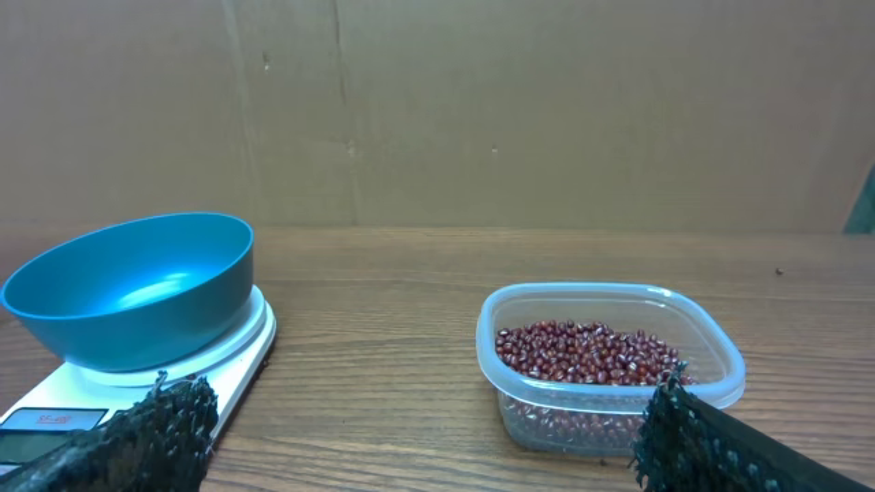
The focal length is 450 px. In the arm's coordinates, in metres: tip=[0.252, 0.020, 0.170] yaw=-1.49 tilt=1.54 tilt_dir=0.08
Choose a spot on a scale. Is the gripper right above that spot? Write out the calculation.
Scale: at (79, 397)
Spot straight below the gripper: below the image
Offset right in the image: about -0.262 m
Offset up in the image: about 0.164 m
Image right, in the arm's axes = (cos(yaw), sin(yaw)) = (cos(-1.49), sin(-1.49)) = (0.081, -0.997)
Image up, in the arm's axes = (-sin(yaw), cos(yaw)) = (0.997, 0.081)
Move = offset right * image right + offset up * image up = -0.262 * (0.081, -0.997) + 0.164 * (0.997, 0.081) = (0.142, 0.274) m
Goal = tip + move = (0.252, 0.020) + (0.142, 0.274) = (0.394, 0.294) m
Length of the move = sqrt(0.142^2 + 0.274^2) = 0.309 m
Lined up (within 0.02 m)? 0.309 >= 0.02, so no
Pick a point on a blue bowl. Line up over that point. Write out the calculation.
Blue bowl: at (92, 289)
Spot straight below the gripper: below the image
Offset right in the image: about -0.297 m
Offset up in the image: about 0.247 m
Image right, in the arm's axes = (cos(yaw), sin(yaw)) = (cos(-1.49), sin(-1.49)) = (0.081, -0.997)
Image up, in the arm's axes = (-sin(yaw), cos(yaw)) = (0.997, 0.081)
Move = offset right * image right + offset up * image up = -0.297 * (0.081, -0.997) + 0.247 * (0.997, 0.081) = (0.222, 0.316) m
Goal = tip + move = (0.252, 0.020) + (0.222, 0.316) = (0.474, 0.336) m
Length of the move = sqrt(0.222^2 + 0.316^2) = 0.386 m
Lined up before moving (within 0.02 m)? 0.386 >= 0.02, so no
